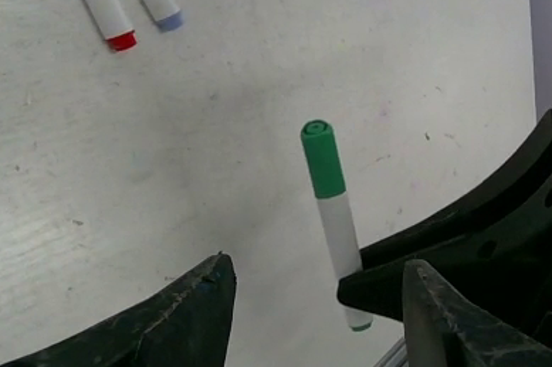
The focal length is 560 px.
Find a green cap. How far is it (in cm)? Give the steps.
Position in the image: (319, 142)
Edges: (314, 120), (331, 198)
Size in pixels = sqrt((331 - 314)**2 + (198 - 120)**2) = 80 px
Real size ~ 3.2 cm
Distance from the camera = focal length * real size / size in pixels = 560 * 3.2 / 80 = 22.4 cm
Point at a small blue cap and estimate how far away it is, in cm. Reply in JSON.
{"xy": [168, 24], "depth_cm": 26.2}
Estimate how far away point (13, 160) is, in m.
0.22
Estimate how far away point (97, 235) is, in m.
0.25
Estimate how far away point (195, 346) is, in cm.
11.2
